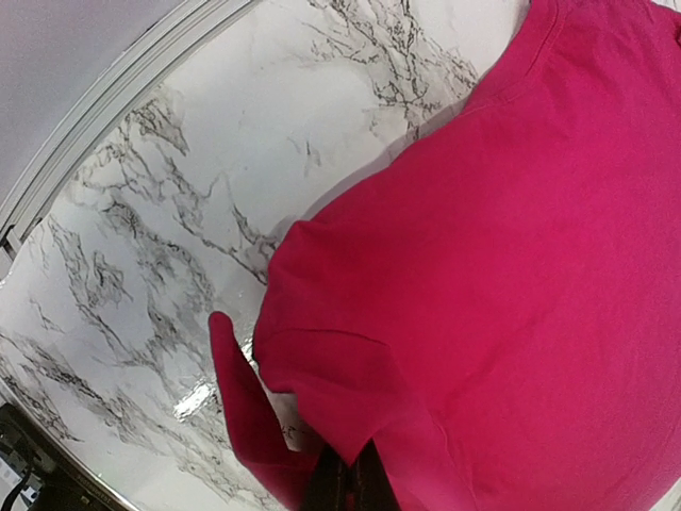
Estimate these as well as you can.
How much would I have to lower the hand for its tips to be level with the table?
107 mm
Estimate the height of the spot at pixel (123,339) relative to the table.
0 mm
